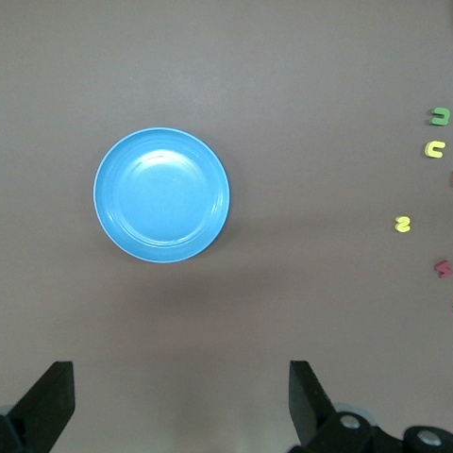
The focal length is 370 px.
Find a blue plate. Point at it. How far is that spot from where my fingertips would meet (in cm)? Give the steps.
Where the fingertips would meet: pixel (182, 368), depth ≈ 16.4 cm
Blue plate: pixel (160, 196), depth ≈ 54.7 cm
Forward = object depth − fingertip depth = 54.7 − 16.4 = 38.3 cm
Right of the fingertips ≈ -5.7 cm
Down from the fingertips ≈ -11.3 cm
Distance = √(forward² + right² + down²) = √(38.3² + (-5.7)² + (-11.3)²) = 40.3 cm
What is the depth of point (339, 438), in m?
0.097
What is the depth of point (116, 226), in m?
0.548
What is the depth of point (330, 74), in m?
0.521
